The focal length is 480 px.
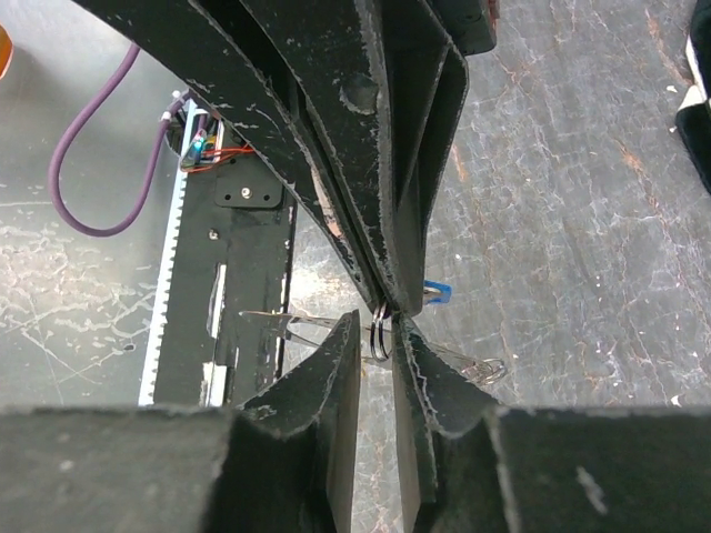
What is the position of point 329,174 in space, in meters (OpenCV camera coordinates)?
(-0.006, -0.022, 0.117)

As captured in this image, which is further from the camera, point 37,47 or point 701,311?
point 37,47

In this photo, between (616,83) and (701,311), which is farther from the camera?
(616,83)

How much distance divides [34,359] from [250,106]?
0.479 m

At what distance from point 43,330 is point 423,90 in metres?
0.488

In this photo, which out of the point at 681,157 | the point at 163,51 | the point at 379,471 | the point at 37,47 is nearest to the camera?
the point at 163,51

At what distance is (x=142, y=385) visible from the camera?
453mm

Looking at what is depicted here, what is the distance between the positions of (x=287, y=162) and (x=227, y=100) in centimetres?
2.0

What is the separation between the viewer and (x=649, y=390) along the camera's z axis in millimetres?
403

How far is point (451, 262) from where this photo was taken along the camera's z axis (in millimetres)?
454

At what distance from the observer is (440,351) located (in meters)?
0.432

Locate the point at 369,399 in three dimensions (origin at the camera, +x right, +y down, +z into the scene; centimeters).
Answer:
(1.3, 11.9, 42.9)

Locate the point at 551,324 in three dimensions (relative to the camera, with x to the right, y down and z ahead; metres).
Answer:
(0.179, 0.053, 0.427)

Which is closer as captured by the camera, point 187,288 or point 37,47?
point 187,288

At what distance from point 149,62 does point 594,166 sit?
1.621 ft

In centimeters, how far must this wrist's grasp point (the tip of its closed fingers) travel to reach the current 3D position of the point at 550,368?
32.5

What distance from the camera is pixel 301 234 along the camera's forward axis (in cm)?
47.8

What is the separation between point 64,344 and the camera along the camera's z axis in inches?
18.60

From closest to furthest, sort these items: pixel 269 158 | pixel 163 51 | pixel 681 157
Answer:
pixel 163 51, pixel 269 158, pixel 681 157

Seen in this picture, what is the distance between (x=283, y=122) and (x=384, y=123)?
2.3cm

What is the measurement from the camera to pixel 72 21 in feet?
1.895

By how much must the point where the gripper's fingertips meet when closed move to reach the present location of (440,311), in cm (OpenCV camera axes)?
(7.3, 2.5, 29.4)

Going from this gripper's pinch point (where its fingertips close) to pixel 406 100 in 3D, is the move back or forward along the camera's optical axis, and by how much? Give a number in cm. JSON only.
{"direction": "back", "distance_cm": 2.2}

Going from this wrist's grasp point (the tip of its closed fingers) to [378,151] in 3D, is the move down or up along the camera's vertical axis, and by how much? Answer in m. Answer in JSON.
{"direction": "up", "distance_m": 0.043}

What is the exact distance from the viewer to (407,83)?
4.97 inches

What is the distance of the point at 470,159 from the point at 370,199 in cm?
38.9

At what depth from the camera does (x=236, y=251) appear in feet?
1.564
